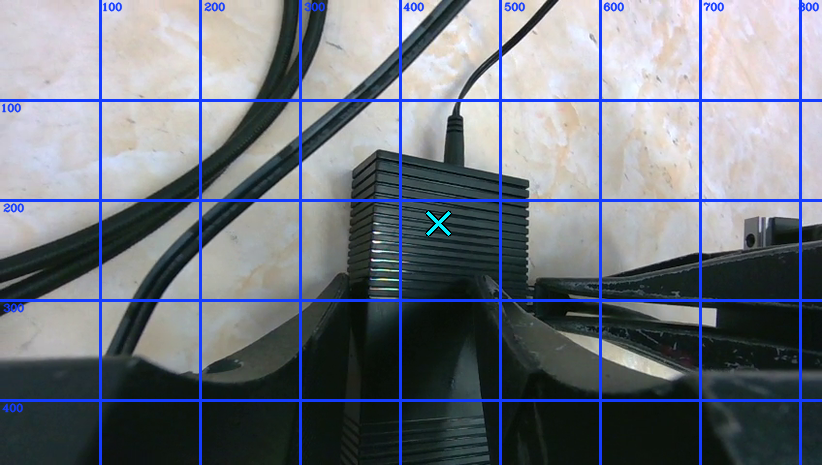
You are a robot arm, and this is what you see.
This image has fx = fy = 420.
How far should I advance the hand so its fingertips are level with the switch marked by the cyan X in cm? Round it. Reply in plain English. Close to 2 centimetres.
